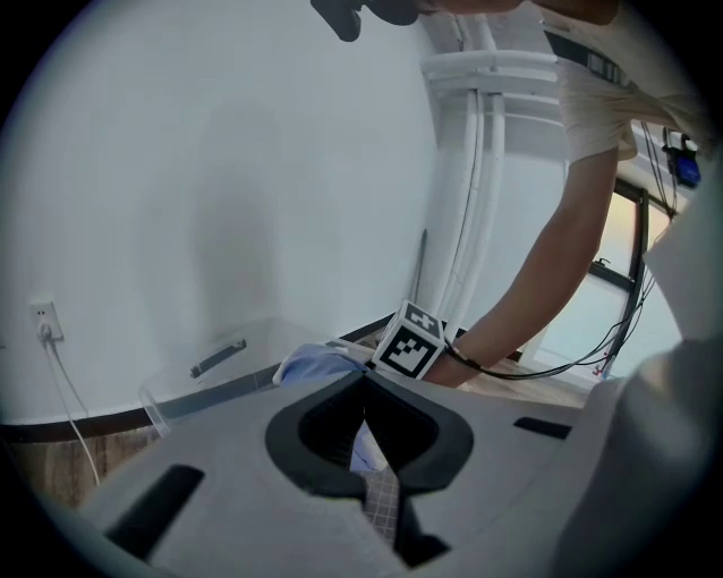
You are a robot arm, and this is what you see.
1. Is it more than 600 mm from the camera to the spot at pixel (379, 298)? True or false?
True
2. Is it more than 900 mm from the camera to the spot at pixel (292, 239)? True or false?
False
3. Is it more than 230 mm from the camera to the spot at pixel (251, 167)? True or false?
True
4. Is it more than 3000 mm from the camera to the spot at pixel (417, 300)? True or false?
False
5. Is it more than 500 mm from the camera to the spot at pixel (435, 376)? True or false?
False
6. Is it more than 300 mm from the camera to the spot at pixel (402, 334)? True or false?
False
